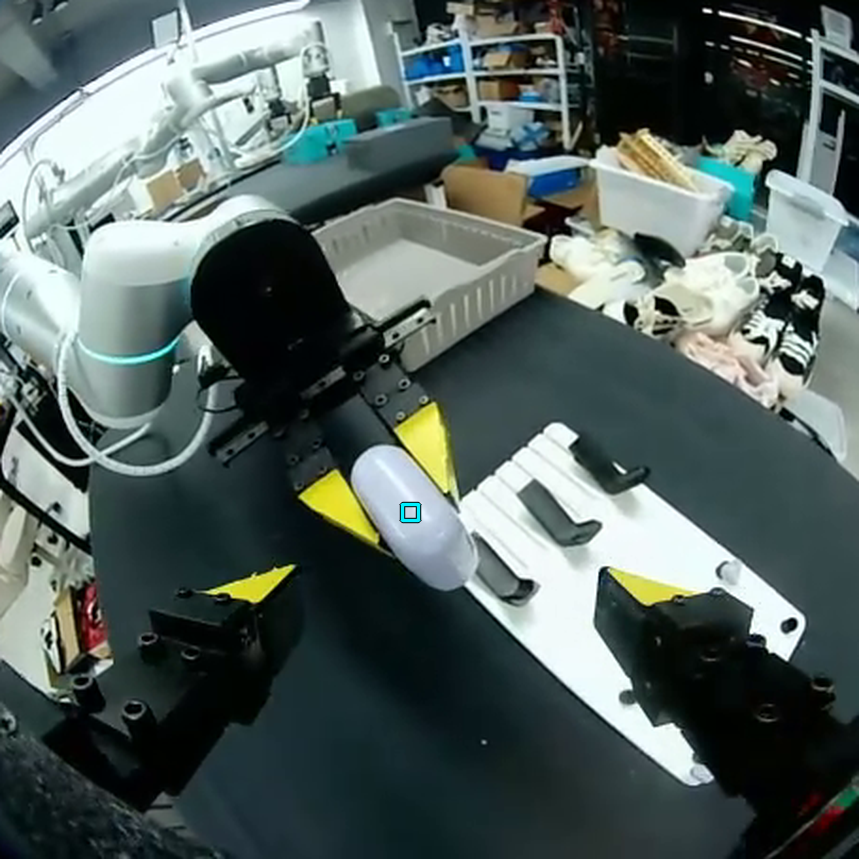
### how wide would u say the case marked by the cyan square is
around 0.024 metres

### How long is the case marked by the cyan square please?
around 0.054 metres

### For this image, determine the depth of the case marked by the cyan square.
around 0.116 metres

